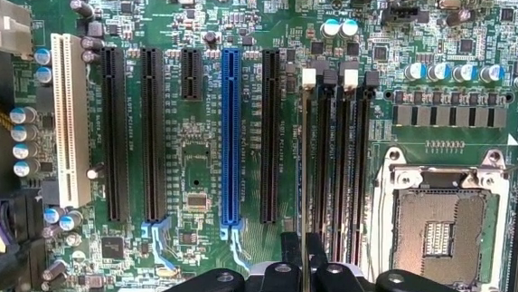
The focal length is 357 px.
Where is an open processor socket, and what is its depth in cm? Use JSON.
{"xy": [444, 229], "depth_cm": 19.8}
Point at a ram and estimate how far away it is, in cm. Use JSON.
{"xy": [304, 151], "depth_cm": 18.7}
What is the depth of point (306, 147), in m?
0.191
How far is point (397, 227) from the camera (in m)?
0.197
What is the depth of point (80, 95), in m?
0.180
